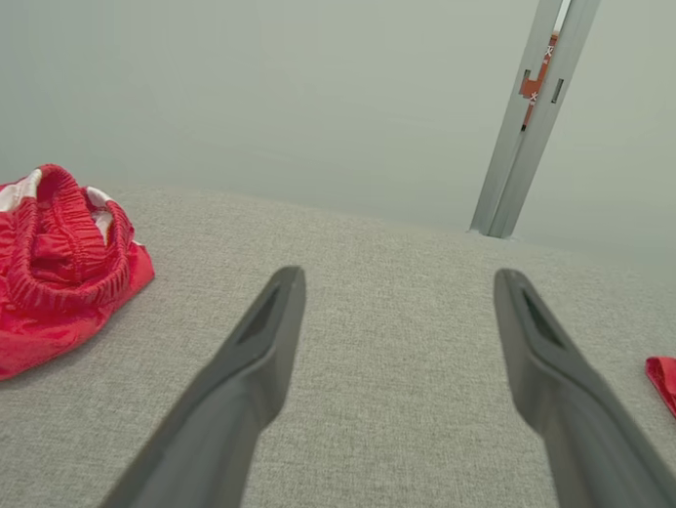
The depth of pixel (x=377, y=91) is 697 millimetres.
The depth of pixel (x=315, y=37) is 671 millimetres.
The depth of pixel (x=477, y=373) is 280 millimetres.
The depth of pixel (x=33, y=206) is 281 millimetres.
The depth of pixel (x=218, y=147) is 760 millimetres.
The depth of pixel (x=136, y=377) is 252 millimetres.
